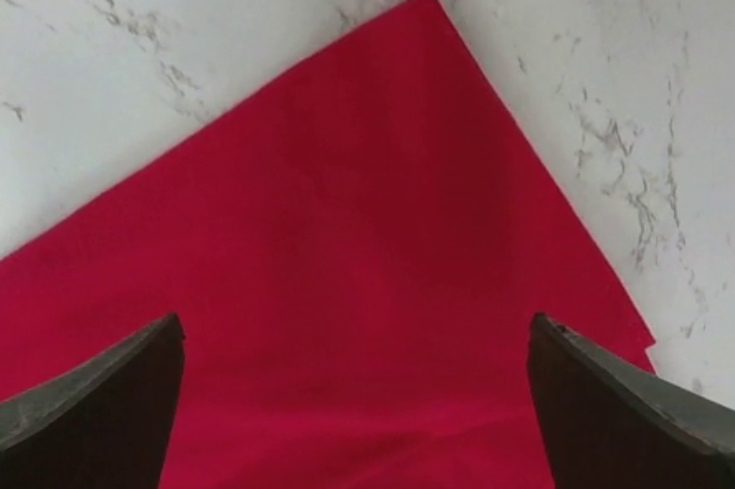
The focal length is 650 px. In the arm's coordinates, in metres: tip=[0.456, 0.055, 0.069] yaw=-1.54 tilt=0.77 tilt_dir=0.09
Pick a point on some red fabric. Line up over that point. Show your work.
Red fabric: pixel (355, 243)
Going straight down, the gripper lands at: (364, 296)
Offset right in the picture ≈ -0.003 m
Offset up in the picture ≈ 0.016 m
Picture right, in the arm's axes = (cos(yaw), sin(yaw)) = (cos(-1.54), sin(-1.54)) = (0.031, -1.000)
Picture up, in the arm's axes = (-sin(yaw), cos(yaw)) = (1.000, 0.031)
Move = offset right × picture right + offset up × picture up = -0.003 × (0.031, -1.000) + 0.016 × (1.000, 0.031) = (0.016, 0.003) m
Goal = tip + move = (0.456, 0.055) + (0.016, 0.003) = (0.472, 0.058) m
Distance to move = √(0.016² + 0.003²) = 0.016 m
Lined up before the move (within 0.02 m)? 0.016 < 0.02, so yes
